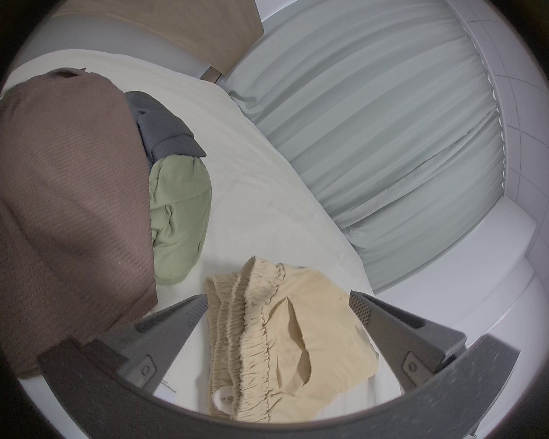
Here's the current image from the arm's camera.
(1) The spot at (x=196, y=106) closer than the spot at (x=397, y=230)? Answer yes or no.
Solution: Yes
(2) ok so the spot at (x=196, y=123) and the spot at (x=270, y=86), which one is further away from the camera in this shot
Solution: The spot at (x=270, y=86)
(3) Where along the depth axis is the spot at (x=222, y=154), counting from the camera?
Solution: 306mm
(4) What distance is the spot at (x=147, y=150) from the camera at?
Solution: 106mm
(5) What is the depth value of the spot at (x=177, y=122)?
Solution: 156mm
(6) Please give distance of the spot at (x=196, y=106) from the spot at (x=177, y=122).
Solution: 265mm
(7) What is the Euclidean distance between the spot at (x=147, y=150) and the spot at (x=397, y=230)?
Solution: 1721mm
